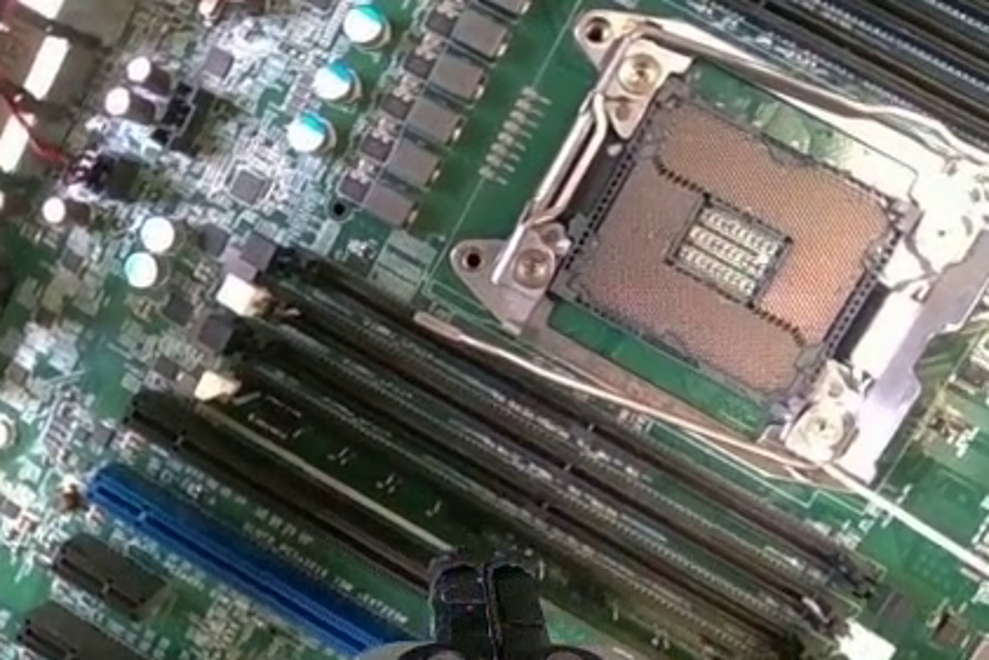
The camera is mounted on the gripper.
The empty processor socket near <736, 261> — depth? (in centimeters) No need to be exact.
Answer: 20 cm
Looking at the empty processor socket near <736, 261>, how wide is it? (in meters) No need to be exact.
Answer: 0.06 m
